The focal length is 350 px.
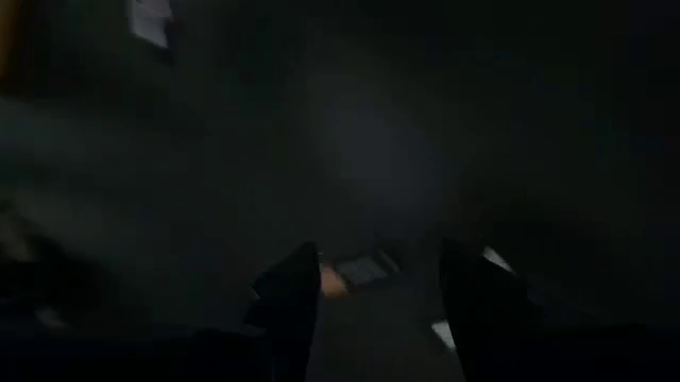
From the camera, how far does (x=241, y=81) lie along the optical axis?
0.843 ft

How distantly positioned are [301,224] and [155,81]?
0.617 feet

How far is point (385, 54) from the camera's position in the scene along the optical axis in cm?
21.2

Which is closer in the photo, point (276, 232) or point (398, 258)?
point (398, 258)

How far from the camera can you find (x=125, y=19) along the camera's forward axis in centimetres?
31.4

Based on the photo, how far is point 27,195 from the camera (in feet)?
1.221

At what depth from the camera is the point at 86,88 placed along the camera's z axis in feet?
1.098

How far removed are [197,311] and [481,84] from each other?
0.256 metres

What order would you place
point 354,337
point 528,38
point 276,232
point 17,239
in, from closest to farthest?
point 528,38 < point 354,337 < point 276,232 < point 17,239

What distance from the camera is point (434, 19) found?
0.201m

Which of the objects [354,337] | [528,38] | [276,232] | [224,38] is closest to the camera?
[528,38]

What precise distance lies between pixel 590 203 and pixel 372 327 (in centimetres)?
13.5

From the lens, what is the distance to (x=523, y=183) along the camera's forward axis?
180 millimetres

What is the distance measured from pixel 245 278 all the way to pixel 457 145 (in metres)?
0.170

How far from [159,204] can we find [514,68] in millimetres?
277

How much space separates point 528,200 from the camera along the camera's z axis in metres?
0.178

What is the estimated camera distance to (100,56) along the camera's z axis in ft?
1.075

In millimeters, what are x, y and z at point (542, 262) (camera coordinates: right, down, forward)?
(101, 35, 175)

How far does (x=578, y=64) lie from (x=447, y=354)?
0.548 feet

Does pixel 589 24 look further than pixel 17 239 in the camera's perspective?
No

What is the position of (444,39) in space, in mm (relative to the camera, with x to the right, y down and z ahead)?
(58, -88, 198)

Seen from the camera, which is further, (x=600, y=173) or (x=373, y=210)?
(x=373, y=210)

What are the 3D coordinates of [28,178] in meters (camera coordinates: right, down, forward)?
(-0.342, -0.016, 0.372)
